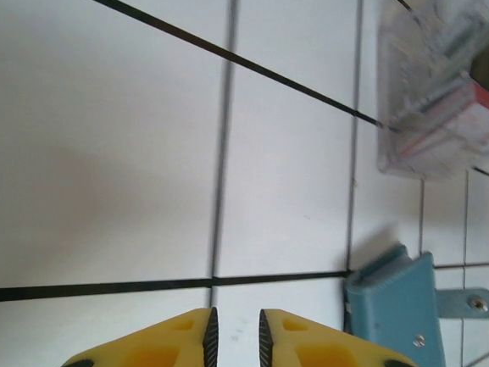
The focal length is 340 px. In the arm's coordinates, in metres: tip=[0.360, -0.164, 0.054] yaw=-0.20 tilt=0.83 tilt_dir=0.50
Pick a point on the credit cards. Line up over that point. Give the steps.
Credit cards: pixel (473, 108)
Spot straight below the gripper: (162, 294)
Gap right in the picture ≈ 0.171 m
Gap up in the picture ≈ 0.093 m
Picture right, in the arm's axes = (cos(yaw), sin(yaw)) = (cos(-0.20), sin(-0.20)) = (0.980, -0.199)
Picture up, in the arm's axes = (-sin(yaw), cos(yaw)) = (0.199, 0.980)
Move = gap right * picture right + gap up * picture up = 0.171 * (0.980, -0.199) + 0.093 * (0.199, 0.980) = (0.186, 0.057) m
Goal = tip + move = (0.360, -0.164) + (0.186, 0.057) = (0.546, -0.107) m
Length of the move = sqrt(0.186^2 + 0.057^2) = 0.195 m
Lined up before the move (within 0.02 m)? 0.195 >= 0.02, so no
